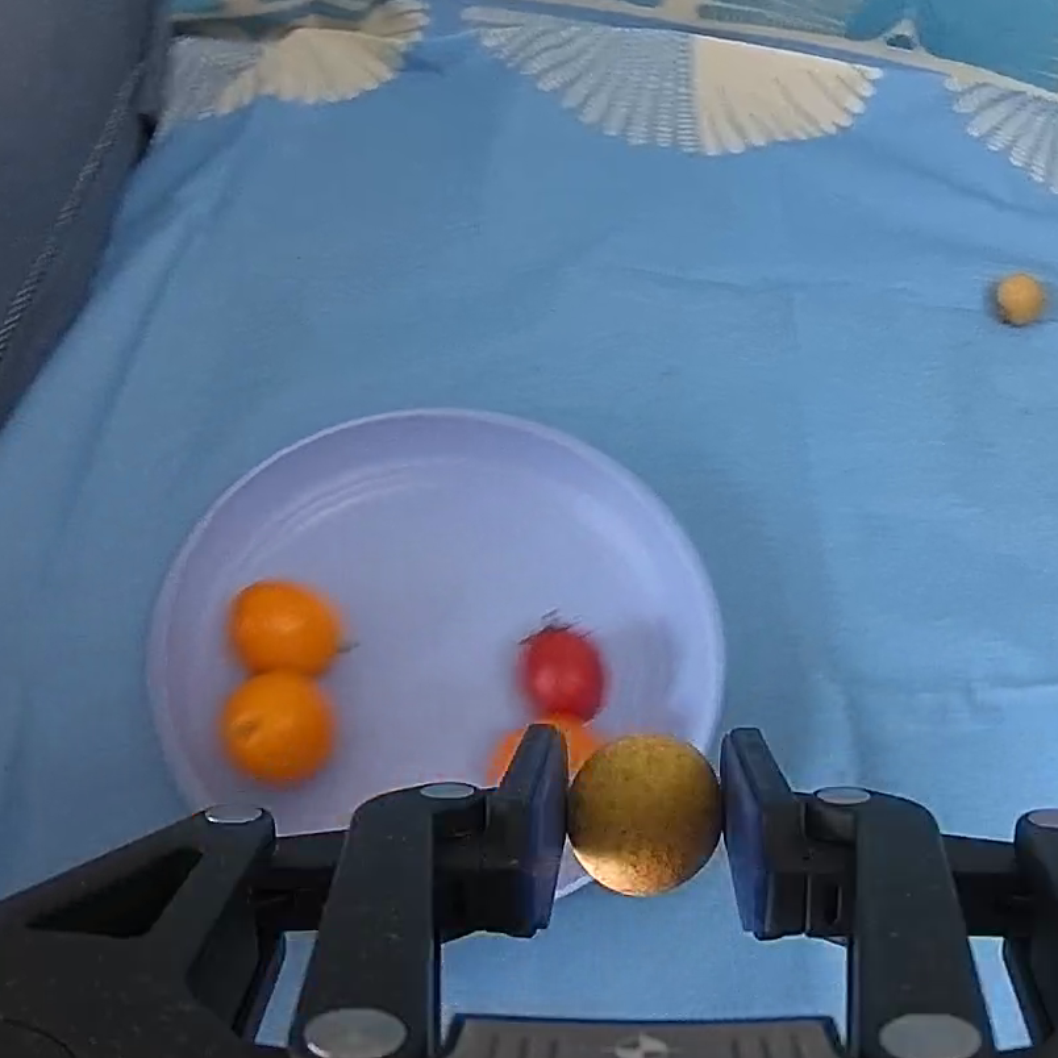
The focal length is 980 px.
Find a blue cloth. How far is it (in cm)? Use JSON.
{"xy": [973, 617], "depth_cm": 37.8}
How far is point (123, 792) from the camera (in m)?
0.282
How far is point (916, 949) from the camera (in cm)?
7.2
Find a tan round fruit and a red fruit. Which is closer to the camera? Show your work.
Tan round fruit: pixel (644, 800), depth ≈ 12.8 cm
Red fruit: pixel (562, 670), depth ≈ 31.7 cm
Comparison: 12.8 < 31.7
Closer: tan round fruit
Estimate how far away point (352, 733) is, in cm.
31.0
